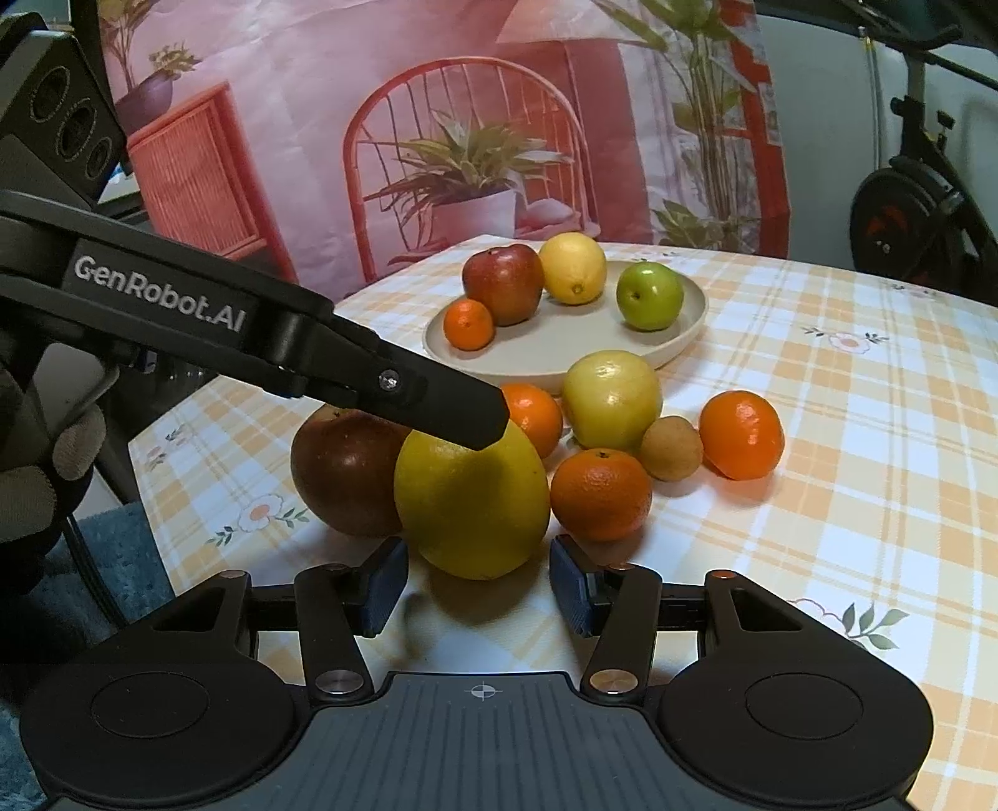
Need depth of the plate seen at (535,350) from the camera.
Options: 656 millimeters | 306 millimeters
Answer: 306 millimeters
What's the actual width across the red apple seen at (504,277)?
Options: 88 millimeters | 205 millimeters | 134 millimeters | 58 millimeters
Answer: 58 millimeters
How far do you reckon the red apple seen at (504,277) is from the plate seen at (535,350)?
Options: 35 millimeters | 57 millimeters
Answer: 57 millimeters
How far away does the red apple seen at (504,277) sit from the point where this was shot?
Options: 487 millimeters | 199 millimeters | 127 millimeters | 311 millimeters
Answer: 311 millimeters
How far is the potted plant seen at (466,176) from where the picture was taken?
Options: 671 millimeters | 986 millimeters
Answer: 671 millimeters
